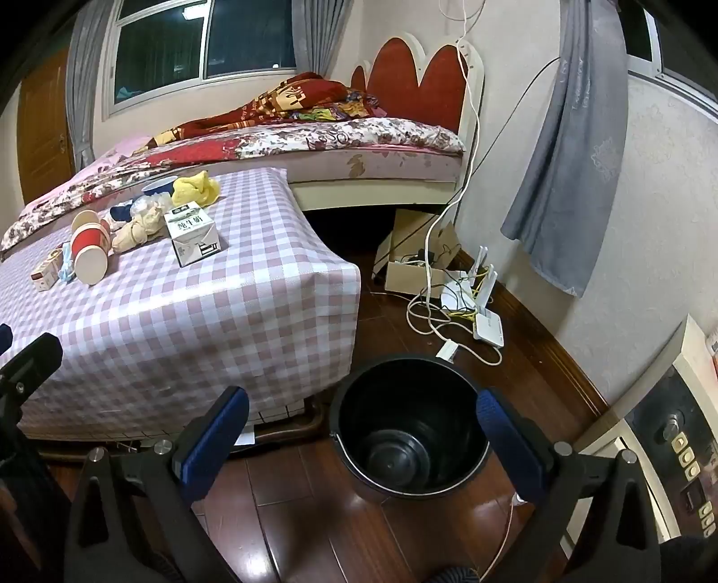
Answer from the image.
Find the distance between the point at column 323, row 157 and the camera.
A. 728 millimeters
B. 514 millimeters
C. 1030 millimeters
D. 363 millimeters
A
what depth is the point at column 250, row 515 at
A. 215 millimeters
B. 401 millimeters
B
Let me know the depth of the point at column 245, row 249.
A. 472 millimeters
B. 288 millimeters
B
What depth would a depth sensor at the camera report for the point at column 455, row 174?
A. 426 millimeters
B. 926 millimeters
B
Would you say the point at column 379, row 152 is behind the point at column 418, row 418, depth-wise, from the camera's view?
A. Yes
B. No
A
